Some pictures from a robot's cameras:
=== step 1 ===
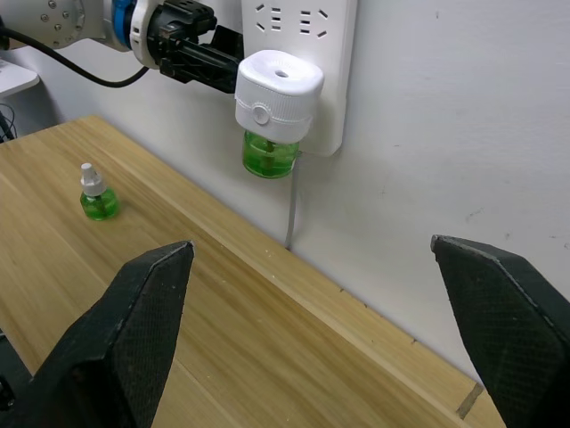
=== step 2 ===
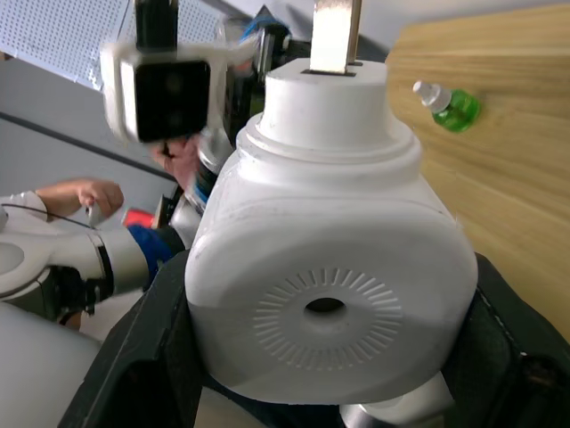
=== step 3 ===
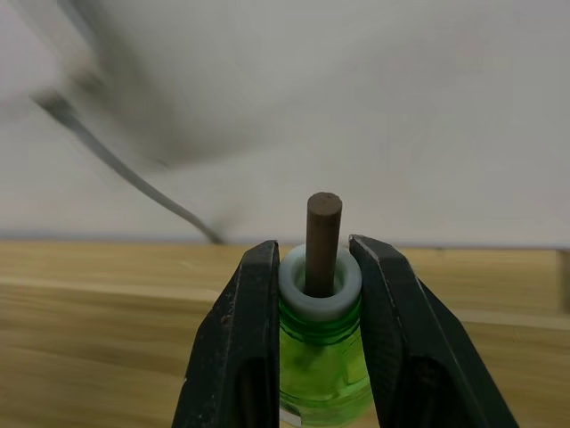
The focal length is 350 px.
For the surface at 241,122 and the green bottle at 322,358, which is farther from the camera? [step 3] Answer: The surface at 241,122.
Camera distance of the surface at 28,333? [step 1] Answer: 35.3 centimetres.
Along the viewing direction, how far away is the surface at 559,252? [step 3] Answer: 21.8 centimetres.
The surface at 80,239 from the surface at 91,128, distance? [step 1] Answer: 28.4 centimetres.
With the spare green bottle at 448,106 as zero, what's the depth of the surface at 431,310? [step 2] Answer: -32.1 centimetres.
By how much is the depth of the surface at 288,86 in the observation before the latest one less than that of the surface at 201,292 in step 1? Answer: 33.8 centimetres.
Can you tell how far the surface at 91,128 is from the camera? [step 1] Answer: 63.4 centimetres.
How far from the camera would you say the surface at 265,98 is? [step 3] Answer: 19.5 centimetres.
